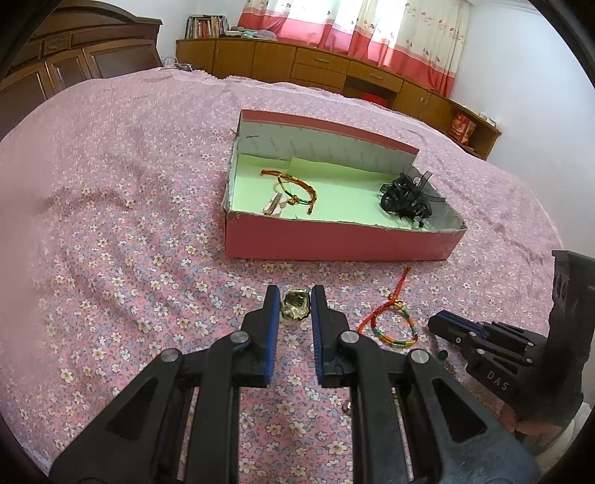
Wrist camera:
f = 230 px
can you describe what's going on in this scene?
a black gripper is holding a small shiny gold-toned thing above a bed with a pink floral cover. an open box with a few small accessories sits on the bed, and a second black gripper is off to the right. wooden cabinets and curtains are in the background.

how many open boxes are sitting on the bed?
there is one open box on the bed.

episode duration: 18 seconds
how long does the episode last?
18 seconds

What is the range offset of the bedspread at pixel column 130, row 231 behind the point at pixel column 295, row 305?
2.3 inches

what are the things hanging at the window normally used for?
blocking light and giving privacy

